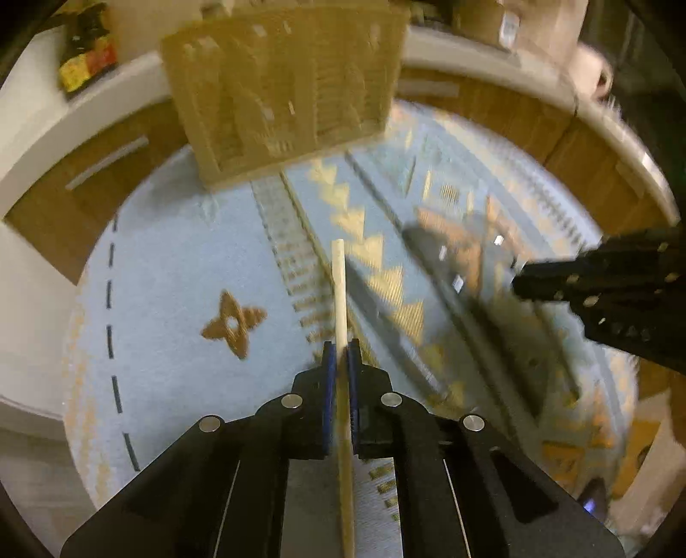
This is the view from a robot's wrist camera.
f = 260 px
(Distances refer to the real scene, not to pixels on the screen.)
A straight line from point (490, 184) to point (356, 421) would be 25.3 cm long.
From the viewpoint of this photo, point (276, 280) is 16.1 cm away.
Point (433, 402) sits 13.3 cm from the camera.
Judging by eye, point (124, 306) is 14.4 cm from the camera.
Point (356, 421) lies at roughly 7.7 cm from the camera.
In camera coordinates, point (490, 184) has a depth of 22.4 cm.
